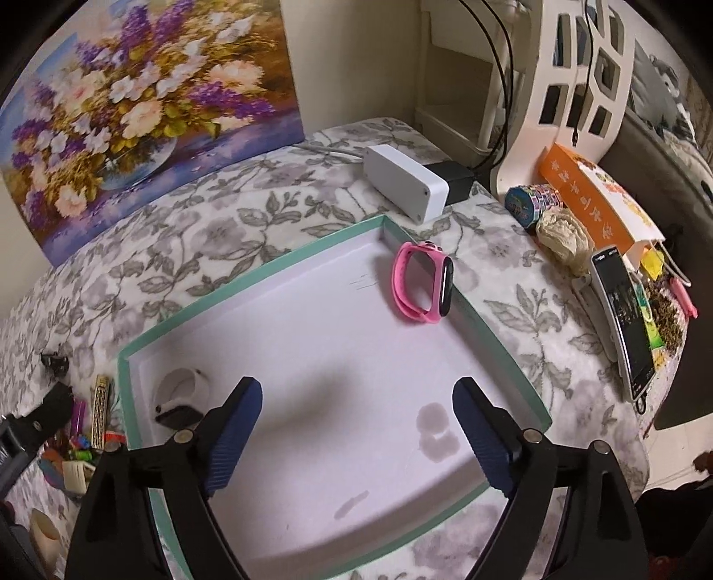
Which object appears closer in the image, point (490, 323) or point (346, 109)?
point (490, 323)

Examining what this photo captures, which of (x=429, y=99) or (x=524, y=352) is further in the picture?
(x=429, y=99)

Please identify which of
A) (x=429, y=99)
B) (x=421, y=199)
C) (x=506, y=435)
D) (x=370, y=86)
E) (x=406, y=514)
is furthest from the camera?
(x=429, y=99)

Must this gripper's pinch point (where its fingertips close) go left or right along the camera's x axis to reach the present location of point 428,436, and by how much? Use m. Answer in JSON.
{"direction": "right", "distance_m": 0.052}

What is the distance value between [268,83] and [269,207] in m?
0.212

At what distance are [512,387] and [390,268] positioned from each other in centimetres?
14.8

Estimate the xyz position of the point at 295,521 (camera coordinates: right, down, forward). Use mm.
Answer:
(-42, 152, 146)

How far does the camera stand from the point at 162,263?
10.56 inches

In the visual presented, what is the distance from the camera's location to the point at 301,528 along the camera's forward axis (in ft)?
0.471

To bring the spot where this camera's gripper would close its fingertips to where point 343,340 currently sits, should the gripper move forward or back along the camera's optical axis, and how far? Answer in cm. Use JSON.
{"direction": "forward", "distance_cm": 8.5}

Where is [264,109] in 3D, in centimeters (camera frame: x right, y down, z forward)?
(-13.6, -29.8, 31.9)

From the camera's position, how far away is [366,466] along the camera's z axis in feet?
0.547

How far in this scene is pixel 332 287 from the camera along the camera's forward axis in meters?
0.240

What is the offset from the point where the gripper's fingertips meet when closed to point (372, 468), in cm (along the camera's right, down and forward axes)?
(1.1, 7.5, 3.7)

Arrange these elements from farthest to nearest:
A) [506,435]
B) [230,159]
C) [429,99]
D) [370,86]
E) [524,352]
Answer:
[429,99], [370,86], [230,159], [524,352], [506,435]

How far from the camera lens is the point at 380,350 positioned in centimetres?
21.0

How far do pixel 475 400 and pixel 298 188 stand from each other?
0.307m

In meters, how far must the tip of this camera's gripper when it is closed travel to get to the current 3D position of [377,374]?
0.074

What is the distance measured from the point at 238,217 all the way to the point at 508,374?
1.056ft

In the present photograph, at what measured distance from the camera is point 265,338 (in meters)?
0.217

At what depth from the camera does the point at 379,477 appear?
16.2 cm

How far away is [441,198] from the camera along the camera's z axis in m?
0.254

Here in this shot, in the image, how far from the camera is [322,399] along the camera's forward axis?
0.631 feet

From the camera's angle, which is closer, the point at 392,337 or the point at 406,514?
the point at 406,514

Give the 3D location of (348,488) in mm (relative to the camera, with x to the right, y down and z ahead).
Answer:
(-4, 125, 159)

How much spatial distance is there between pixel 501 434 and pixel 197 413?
0.651 feet

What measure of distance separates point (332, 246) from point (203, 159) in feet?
0.975
